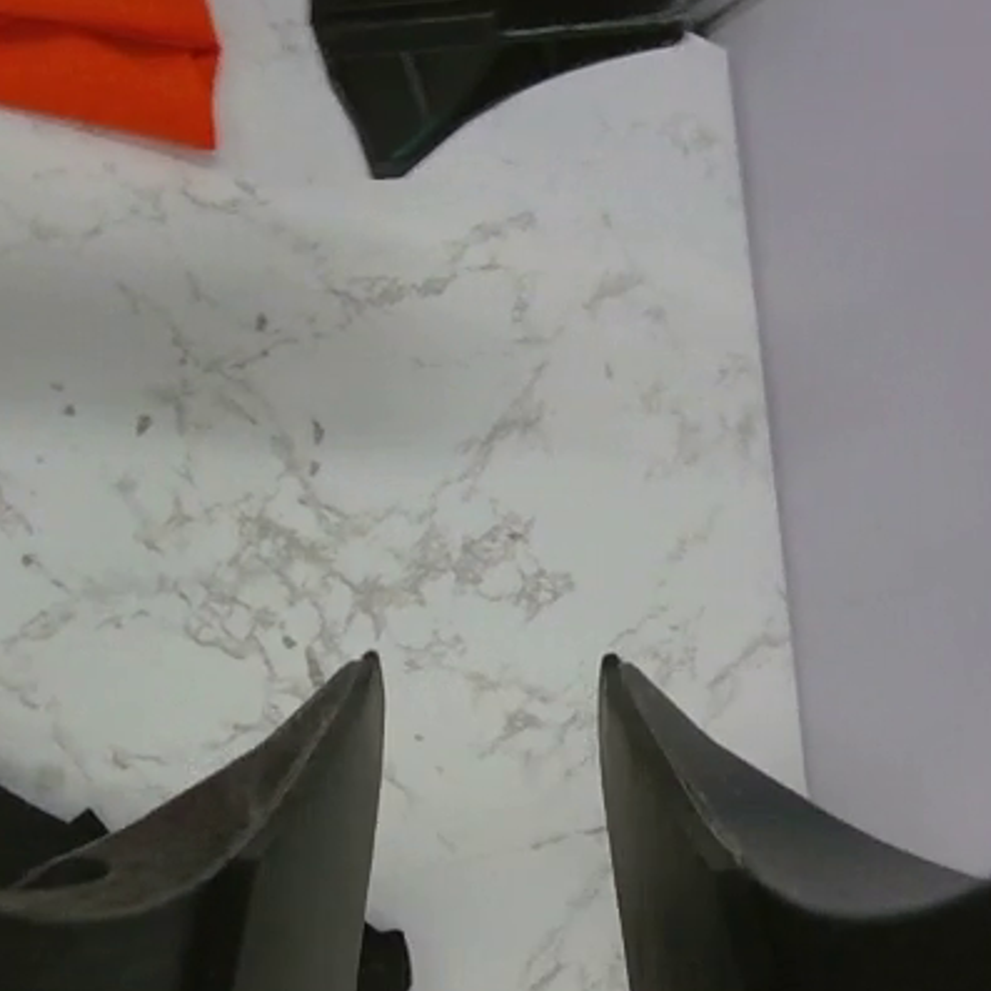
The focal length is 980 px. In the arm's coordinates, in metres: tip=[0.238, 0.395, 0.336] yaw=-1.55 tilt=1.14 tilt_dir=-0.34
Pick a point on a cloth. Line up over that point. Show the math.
Cloth: pixel (81, 36)
Going straight down, the gripper lands at: (14, 699)
Offset right in the picture ~ 0.005 m
Offset up in the picture ~ 0.300 m
Picture right, in the arm's axes = (cos(yaw), sin(yaw)) = (cos(-1.55), sin(-1.55)) = (0.021, -1.000)
Picture up, in the arm's axes = (-sin(yaw), cos(yaw)) = (1.000, 0.021)
Move = offset right * picture right + offset up * picture up = 0.005 * (0.021, -1.000) + 0.300 * (1.000, 0.021) = (0.300, 0.001) m
New position = tip + move = (0.238, 0.395) + (0.300, 0.001) = (0.538, 0.396) m
Distance to move = sqrt(0.300**2 + 0.001**2) = 0.300 m
Lined up before the move (within 0.02 m)? 0.300 >= 0.02, so no
